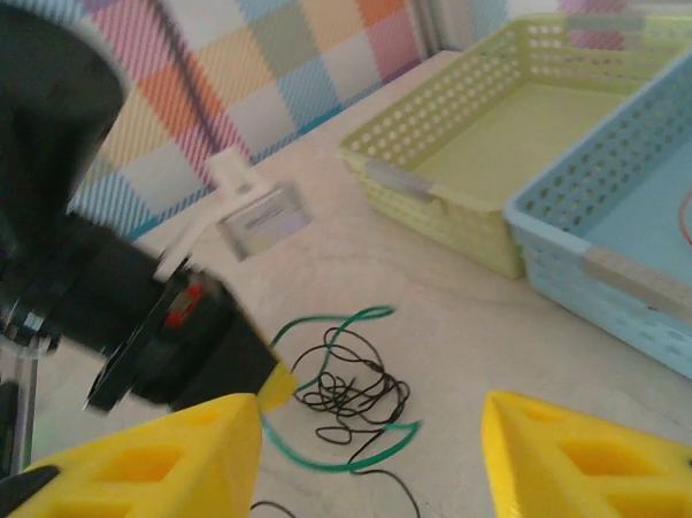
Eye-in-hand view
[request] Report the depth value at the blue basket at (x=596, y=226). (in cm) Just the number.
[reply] 35.2
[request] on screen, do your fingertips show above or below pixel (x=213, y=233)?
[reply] below
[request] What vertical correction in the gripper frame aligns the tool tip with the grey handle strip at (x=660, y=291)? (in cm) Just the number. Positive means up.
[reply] -3.9
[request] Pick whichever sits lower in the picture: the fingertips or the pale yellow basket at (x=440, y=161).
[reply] the fingertips
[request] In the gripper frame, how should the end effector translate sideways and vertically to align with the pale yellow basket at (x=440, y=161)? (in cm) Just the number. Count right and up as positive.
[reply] 8.3, -6.3
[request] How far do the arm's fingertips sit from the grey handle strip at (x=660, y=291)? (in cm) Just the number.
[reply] 18.1
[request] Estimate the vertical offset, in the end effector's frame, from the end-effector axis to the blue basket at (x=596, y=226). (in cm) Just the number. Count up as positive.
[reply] -6.9
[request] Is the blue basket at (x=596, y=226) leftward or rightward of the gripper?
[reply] right
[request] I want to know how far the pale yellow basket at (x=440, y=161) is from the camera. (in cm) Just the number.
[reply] 49.8
